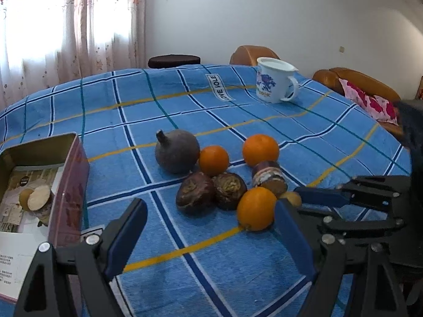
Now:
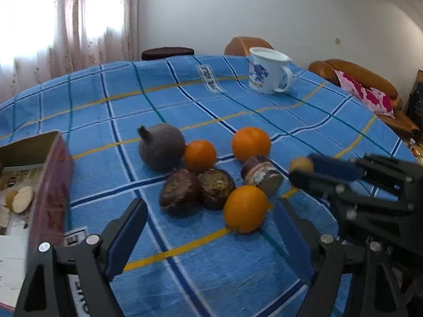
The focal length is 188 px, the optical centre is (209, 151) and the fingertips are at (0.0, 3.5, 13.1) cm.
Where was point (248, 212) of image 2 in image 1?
[259, 212]
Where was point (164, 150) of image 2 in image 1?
[181, 155]
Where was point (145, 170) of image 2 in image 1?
[161, 174]
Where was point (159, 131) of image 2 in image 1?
[175, 136]
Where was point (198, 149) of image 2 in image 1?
[211, 154]
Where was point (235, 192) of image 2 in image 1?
[247, 194]
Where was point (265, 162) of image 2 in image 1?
[273, 168]
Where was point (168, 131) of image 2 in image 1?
[184, 136]
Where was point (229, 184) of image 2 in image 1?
[241, 186]
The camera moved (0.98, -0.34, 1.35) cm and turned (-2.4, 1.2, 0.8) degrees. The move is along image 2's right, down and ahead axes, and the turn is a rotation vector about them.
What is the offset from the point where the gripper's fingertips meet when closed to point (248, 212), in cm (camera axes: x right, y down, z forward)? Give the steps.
Same point in image 1: (259, 212)
Lens distortion: too large to triangulate
Estimated depth ≈ 13.4 cm
Right of the camera ≈ 2.9 cm
Down from the camera ≈ 4.7 cm
Offset = (right, down, depth) − fingertips = (2.9, 4.7, 13.4) − (0.0, 3.5, 13.1) = (2.9, 1.2, 0.3) cm
Between the fingers? maybe
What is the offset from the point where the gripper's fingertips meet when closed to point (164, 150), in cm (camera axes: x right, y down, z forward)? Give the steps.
Same point in image 1: (181, 155)
Lens distortion: small
Without the rotation = (181, 155) rotated by (2.4, -1.2, -0.8) degrees = (177, 148)
Disparity in x = 177 − 164 = 13 px
Pixels from centre = 177 − 209 = -32 px
Depth = (focal length × move right − pixels from centre × move ahead) ÷ disparity = (188 × 0.98 − (-32) × 1.35) ÷ 13 = (184.24 − (-43.2)) ÷ 13 = 227.44 ÷ 13 = 17.5 cm
Right of the camera = (x − centre x) × depth ÷ focal length = (164 − 209) × 17.5 ÷ 188 = -4.2 cm
Down from the camera = (y − centre y) × depth ÷ focal length = (150 − 151) × 17.5 ÷ 188 = -0.1 cm
Offset = (right, down, depth) − fingertips = (-4.2, -0.1, 17.5) − (0.0, 3.5, 13.1) = (-4.2, -3.6, 4.4) cm
Between the fingers? no
